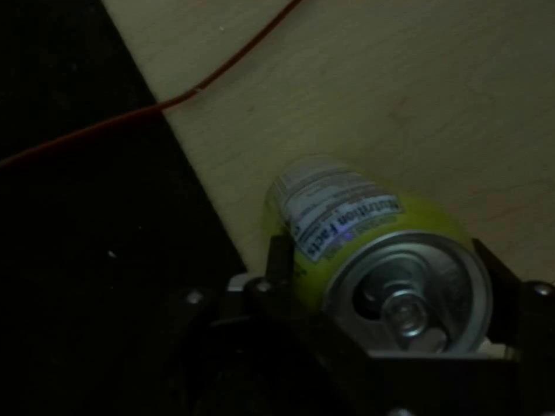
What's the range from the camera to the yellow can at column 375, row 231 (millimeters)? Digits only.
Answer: 132
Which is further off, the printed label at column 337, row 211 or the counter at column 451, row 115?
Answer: counter
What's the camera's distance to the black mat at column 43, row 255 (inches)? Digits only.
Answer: 9.1
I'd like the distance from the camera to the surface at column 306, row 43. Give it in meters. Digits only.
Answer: 0.219
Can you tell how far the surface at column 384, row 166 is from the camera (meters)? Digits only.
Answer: 0.244
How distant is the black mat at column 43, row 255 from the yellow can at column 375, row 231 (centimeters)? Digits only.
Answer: 18.3
